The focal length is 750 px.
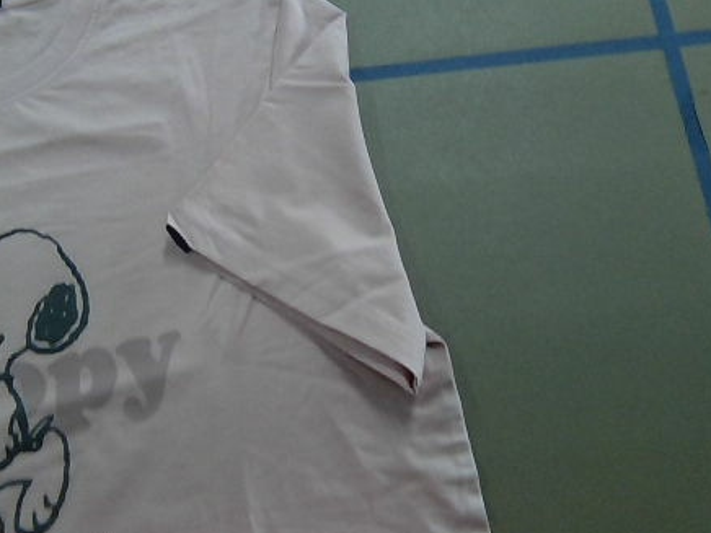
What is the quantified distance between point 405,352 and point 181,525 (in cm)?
14.4

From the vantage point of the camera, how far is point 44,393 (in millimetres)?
395

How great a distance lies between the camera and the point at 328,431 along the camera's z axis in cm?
39.0

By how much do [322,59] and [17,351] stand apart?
24.9cm

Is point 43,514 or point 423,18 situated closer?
point 43,514

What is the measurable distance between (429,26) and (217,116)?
0.144 metres

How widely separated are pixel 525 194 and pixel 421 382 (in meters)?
0.126

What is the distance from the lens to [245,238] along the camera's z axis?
42.7cm

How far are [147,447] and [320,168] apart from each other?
0.606 ft

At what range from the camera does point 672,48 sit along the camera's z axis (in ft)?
1.544

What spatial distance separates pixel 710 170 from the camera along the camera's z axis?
0.442 m

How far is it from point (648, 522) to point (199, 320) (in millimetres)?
249

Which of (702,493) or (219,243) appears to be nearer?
(702,493)

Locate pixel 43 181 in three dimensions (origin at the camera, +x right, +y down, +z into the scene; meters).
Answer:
(-0.186, -0.051, 0.438)

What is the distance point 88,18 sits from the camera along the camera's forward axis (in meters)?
0.480

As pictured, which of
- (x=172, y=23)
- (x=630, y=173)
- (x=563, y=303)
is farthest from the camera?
(x=172, y=23)

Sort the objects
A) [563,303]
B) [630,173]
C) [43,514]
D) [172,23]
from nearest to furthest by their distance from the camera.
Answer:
[43,514] < [563,303] < [630,173] < [172,23]

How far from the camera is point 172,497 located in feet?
1.238

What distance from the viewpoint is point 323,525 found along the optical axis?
37.4 cm

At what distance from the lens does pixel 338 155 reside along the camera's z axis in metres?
0.446

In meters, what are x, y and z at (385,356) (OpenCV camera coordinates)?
(0.016, 0.048, 0.400)

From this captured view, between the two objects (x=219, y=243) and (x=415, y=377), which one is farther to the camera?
(x=219, y=243)

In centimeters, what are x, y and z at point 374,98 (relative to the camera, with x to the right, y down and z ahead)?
(1.1, -10.2, 46.0)
